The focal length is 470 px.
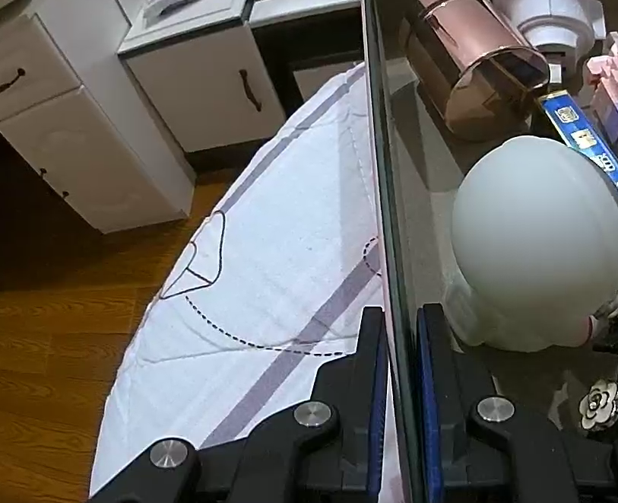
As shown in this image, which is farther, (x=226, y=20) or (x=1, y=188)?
(x=1, y=188)

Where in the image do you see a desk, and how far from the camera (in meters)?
[28, 65], 0.709 meters

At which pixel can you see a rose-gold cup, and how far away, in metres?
(469, 65), 0.146 metres

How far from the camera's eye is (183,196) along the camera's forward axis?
3.776 ft

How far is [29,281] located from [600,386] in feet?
4.854

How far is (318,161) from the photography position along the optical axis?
196 mm

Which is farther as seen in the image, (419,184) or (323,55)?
(323,55)

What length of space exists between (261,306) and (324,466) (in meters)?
0.101

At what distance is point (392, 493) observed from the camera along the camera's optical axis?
12.6cm

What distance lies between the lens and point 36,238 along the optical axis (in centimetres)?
132.4

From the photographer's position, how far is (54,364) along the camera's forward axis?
108.0 centimetres

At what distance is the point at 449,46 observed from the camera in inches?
6.02

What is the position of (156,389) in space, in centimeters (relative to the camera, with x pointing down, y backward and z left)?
(5.2, -16.4, 5.8)

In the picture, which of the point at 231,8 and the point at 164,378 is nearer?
the point at 164,378

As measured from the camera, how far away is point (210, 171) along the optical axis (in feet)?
4.000

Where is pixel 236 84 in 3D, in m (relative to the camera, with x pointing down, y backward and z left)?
(-0.348, -0.951, 0.163)

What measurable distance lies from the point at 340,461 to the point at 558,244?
0.193 feet

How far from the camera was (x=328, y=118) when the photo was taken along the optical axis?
0.208 meters

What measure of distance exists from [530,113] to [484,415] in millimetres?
133
